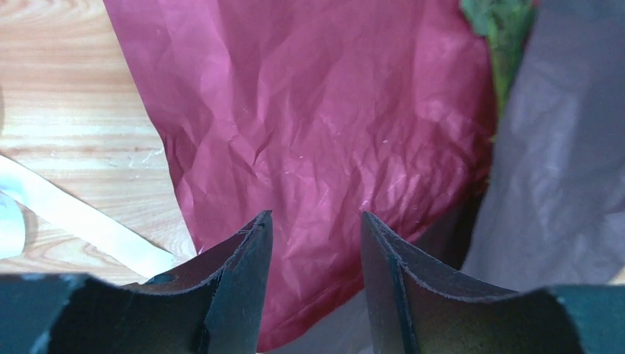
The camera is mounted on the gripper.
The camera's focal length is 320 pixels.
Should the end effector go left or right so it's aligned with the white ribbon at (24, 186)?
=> left
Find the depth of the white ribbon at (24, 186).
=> 25.4 centimeters
